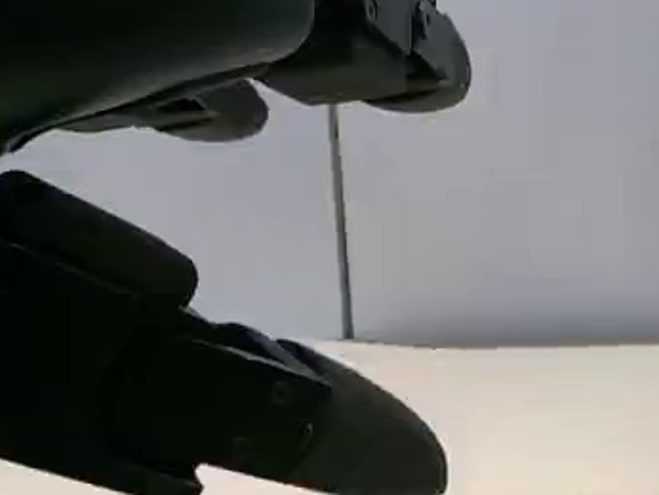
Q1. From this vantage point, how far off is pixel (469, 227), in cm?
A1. 51.5 centimeters.

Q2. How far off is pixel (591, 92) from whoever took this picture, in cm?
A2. 47.9 centimeters.

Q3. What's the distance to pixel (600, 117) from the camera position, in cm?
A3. 48.4 centimeters.

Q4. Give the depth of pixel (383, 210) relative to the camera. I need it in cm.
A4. 51.5 centimeters.

